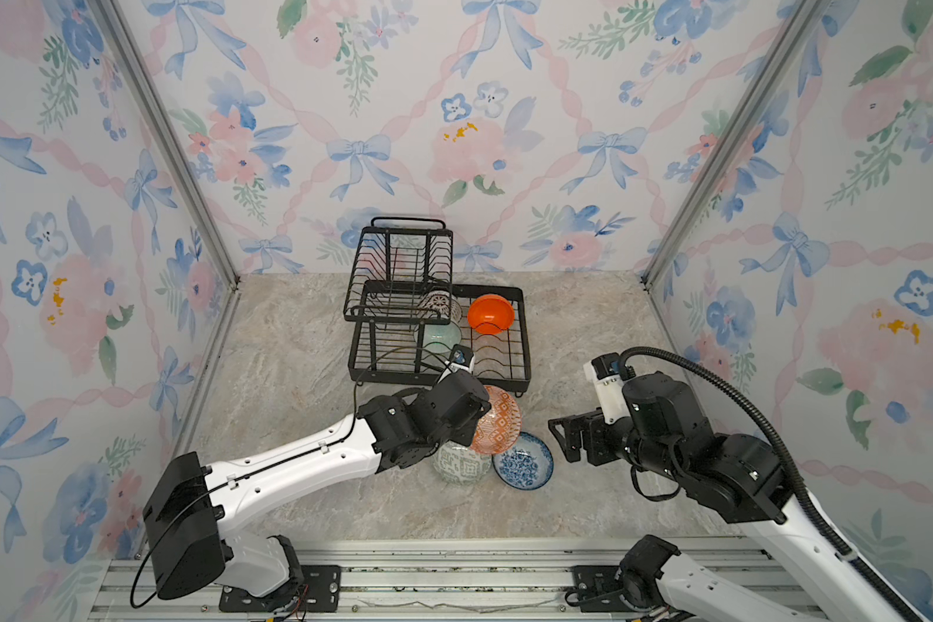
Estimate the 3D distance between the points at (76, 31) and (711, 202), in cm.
129.5
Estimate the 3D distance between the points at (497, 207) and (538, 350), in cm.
37.1
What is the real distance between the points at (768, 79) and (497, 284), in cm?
68.9
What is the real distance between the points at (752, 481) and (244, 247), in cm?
115.4
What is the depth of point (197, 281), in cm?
109.5
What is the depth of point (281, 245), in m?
1.184
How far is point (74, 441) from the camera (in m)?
0.673
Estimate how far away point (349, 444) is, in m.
0.494
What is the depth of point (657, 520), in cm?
83.1
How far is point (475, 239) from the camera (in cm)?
118.1
